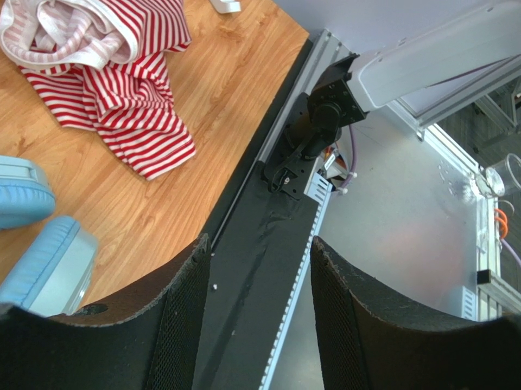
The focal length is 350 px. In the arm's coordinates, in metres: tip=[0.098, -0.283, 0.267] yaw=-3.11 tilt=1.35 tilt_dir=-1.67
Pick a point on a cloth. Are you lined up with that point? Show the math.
Cloth: at (86, 45)
Where the gripper would land if lowered straight down: (132, 312)
Gap right in the image ~ -0.100 m
Gap up in the image ~ 0.239 m
Image right, in the arm's axes = (cos(yaw), sin(yaw)) = (cos(-3.11), sin(-3.11)) = (-1.000, -0.032)
Image up, in the arm's axes = (-sin(yaw), cos(yaw)) = (0.032, -1.000)
Move = gap right * image right + gap up * image up = -0.100 * (-1.000, -0.032) + 0.239 * (0.032, -1.000) = (0.108, -0.236) m
New position = tip + move = (0.098, -0.283) + (0.108, -0.236) = (0.206, -0.519) m
Length of the move = sqrt(0.108**2 + (-0.236)**2) = 0.260 m
Lined up (within 0.02 m)? 0.260 >= 0.02, so no
